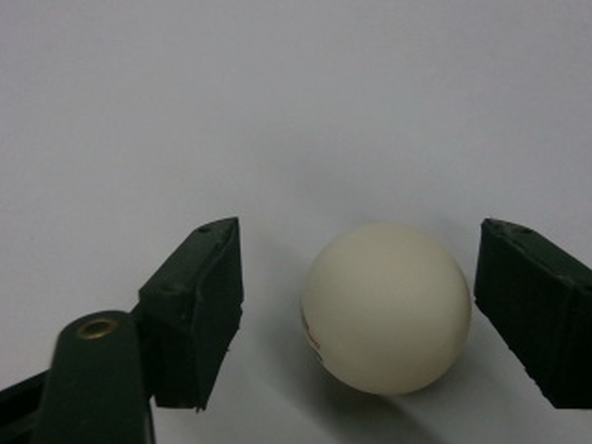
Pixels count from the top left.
The range from the camera to the spot at (456, 333) is 82 millimetres.
The picture puts the cream-white ball at (387, 309) at a depth of 78 millimetres.
The depth at the spot at (154, 145) is 146 millimetres.
Between the spot at (76, 126) and the spot at (461, 378), the one closer to the camera is the spot at (461, 378).
The distance from the cream-white ball at (387, 309) to the spot at (76, 126) is 133 millimetres.
